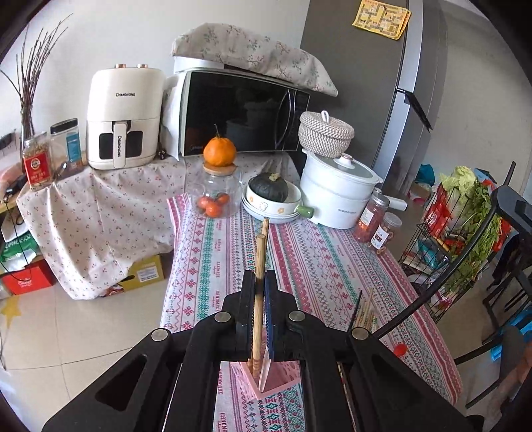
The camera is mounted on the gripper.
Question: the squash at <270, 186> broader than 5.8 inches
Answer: nope

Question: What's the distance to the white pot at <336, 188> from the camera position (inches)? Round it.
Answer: 20 inches

